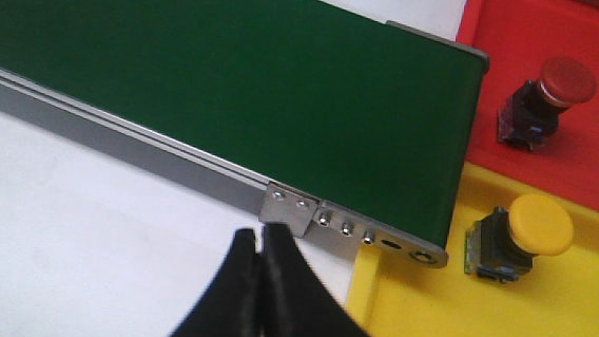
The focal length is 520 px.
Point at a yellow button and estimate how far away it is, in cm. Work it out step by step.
Pixel: (541, 226)
Opposite edges: (509, 224), (572, 224)
Size in the image = 572 - 509 = 63 px
Actual size ≈ 3.7 cm
Depth = focal length × actual size / size in the image = 520 × 3.7 / 63 = 30.5 cm
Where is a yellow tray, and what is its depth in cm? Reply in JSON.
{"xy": [466, 332], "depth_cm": 34.9}
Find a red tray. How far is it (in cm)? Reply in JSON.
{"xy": [532, 7], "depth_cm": 49.7}
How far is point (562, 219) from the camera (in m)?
0.313
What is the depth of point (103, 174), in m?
0.382
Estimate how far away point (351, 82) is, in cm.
35.6
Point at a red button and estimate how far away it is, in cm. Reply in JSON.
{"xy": [567, 79], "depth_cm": 36.2}
